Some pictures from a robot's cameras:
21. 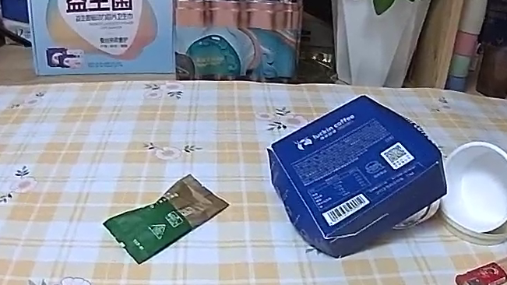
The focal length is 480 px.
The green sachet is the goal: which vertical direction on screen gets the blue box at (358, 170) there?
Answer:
down
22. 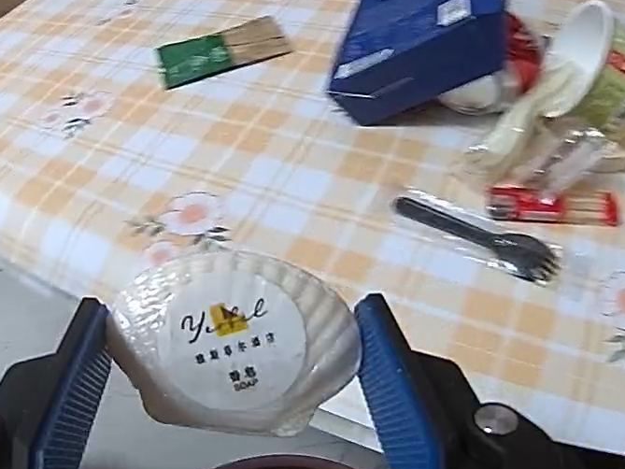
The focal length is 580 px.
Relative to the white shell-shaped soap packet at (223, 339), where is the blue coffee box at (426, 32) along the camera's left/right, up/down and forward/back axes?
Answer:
right by 0.129m; up by 0.123m; forward by 0.247m
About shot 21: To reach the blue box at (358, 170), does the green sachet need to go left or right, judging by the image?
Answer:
right
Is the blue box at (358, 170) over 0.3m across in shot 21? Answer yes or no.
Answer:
no
